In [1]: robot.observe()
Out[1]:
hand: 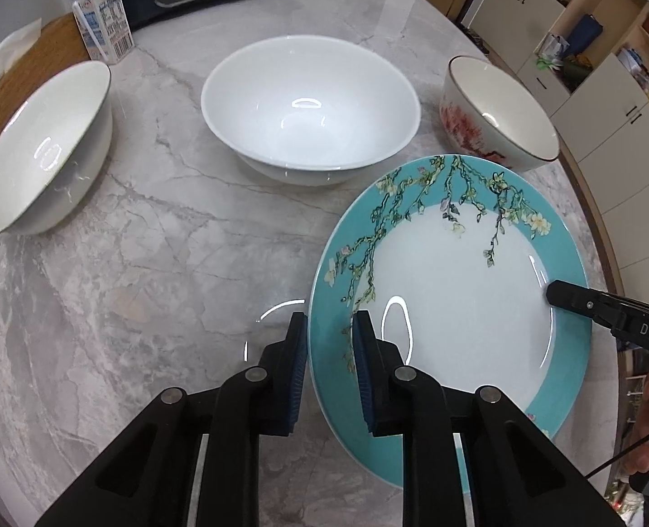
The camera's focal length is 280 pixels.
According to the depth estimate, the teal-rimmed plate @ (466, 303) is 16 centimeters from the camera.
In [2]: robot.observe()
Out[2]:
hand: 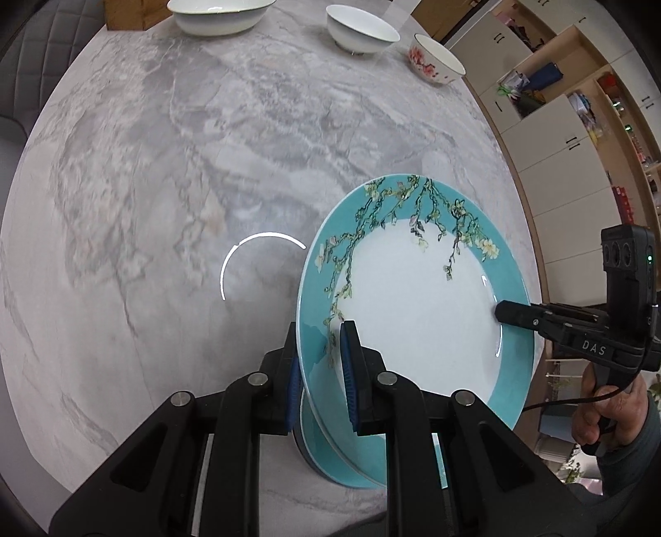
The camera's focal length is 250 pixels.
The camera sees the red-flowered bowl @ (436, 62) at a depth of 29 centimeters.
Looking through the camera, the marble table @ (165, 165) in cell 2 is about 18 centimeters away.
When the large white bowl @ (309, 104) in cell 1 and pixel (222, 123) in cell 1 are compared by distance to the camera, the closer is pixel (222, 123) in cell 1.
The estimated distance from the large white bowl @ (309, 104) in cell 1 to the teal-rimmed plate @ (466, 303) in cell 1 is 17 centimeters.
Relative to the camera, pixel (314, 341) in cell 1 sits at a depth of 11 centimeters.
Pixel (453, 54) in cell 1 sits 27 centimeters from the camera.
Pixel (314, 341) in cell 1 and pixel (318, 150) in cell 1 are 12 centimeters apart.
